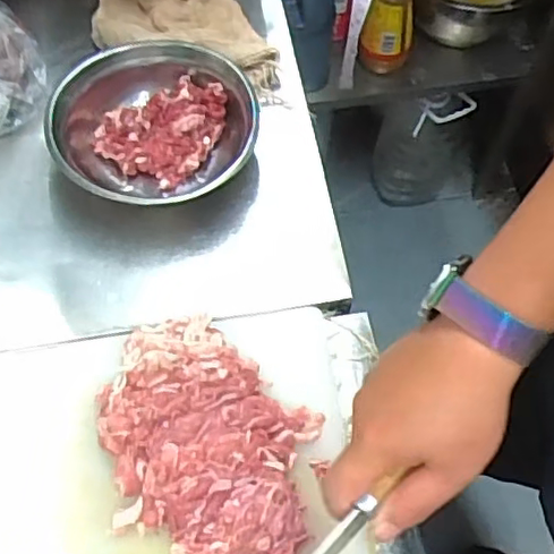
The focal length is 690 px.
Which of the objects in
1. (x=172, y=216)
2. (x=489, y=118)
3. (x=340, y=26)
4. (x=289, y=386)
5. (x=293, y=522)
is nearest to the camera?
(x=293, y=522)

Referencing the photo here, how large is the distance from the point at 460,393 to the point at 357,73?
0.884m

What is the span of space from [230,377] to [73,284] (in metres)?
0.159

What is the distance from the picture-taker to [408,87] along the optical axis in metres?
1.165

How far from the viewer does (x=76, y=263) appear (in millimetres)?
573

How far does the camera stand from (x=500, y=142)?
1489mm

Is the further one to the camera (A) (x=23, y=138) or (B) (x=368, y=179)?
(B) (x=368, y=179)

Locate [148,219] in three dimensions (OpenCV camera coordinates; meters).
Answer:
(-0.111, -0.050, 0.597)

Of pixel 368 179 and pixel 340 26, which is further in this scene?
pixel 368 179

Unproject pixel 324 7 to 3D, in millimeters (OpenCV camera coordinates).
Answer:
(71, -400, 1025)

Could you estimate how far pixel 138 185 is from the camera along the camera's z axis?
614 mm

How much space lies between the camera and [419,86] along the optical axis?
3.839 ft

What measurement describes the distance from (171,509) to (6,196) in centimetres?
31.1

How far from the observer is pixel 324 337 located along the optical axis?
0.561m

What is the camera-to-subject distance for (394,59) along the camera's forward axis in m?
1.132

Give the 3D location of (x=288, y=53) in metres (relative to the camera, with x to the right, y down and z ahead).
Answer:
(0.011, -0.213, 0.659)

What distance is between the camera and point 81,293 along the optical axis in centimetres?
56.1

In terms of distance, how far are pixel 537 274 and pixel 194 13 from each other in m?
0.465

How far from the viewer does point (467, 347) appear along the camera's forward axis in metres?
0.370

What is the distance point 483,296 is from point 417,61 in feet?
2.878

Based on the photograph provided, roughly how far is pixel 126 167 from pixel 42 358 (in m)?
0.183

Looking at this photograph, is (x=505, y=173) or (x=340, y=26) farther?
(x=505, y=173)

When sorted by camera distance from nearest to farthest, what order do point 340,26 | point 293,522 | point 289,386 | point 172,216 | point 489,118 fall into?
point 293,522
point 289,386
point 172,216
point 340,26
point 489,118
